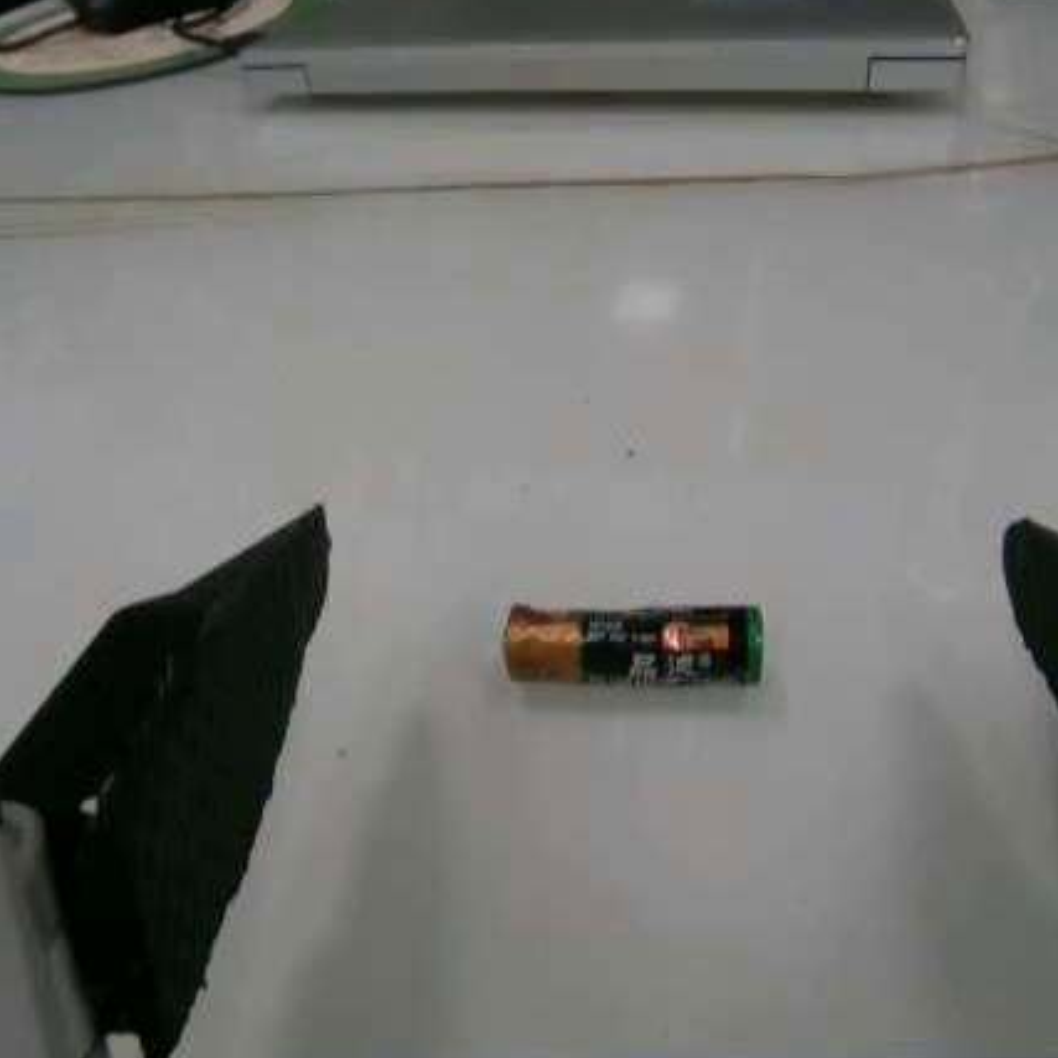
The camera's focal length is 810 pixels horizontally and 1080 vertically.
Operator: Measure the small battery at (x=665, y=645) for me, longest side. Reply in plain English.
Robot: It measures roughly 0.043 meters.
Operator: i need the depth for the small battery at (x=665, y=645)
Reply in plain English.
Robot: 0.134 meters or so.
